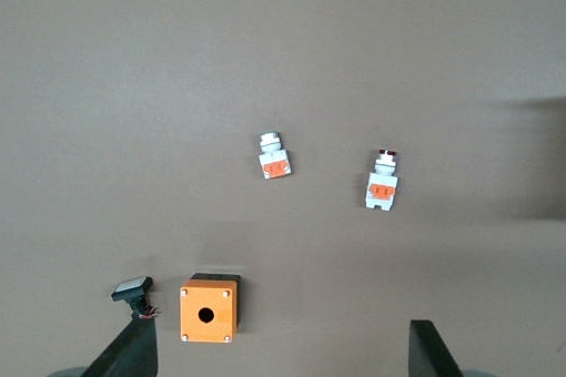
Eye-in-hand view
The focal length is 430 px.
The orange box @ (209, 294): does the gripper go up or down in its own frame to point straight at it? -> down
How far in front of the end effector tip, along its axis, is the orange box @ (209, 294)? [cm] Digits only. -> 40.7
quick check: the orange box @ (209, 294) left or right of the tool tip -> left
